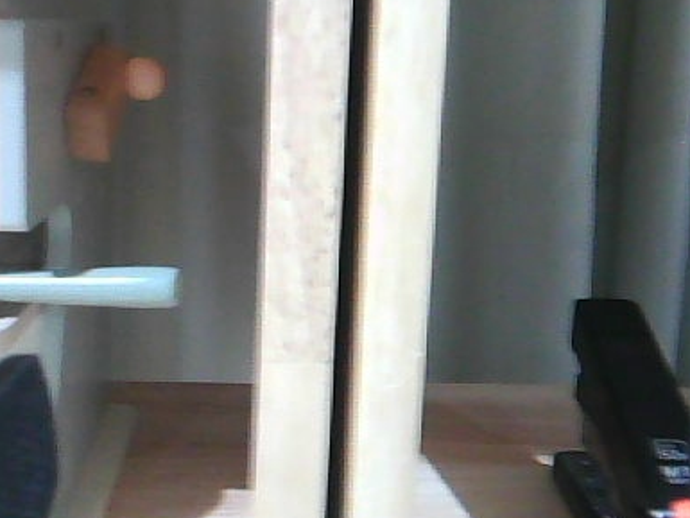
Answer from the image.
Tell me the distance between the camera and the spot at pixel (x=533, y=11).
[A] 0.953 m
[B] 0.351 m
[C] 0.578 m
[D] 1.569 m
C
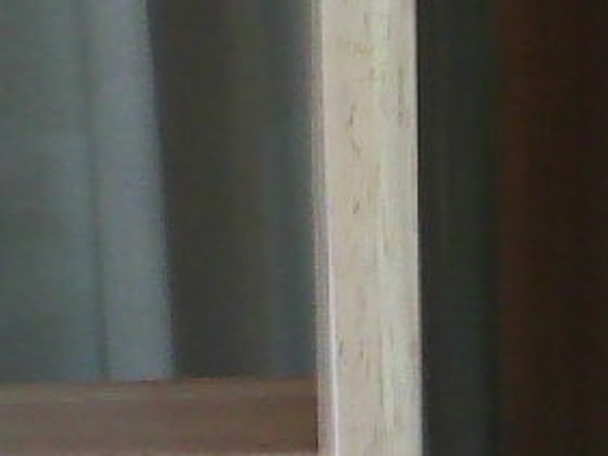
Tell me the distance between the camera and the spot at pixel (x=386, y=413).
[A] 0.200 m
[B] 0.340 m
A
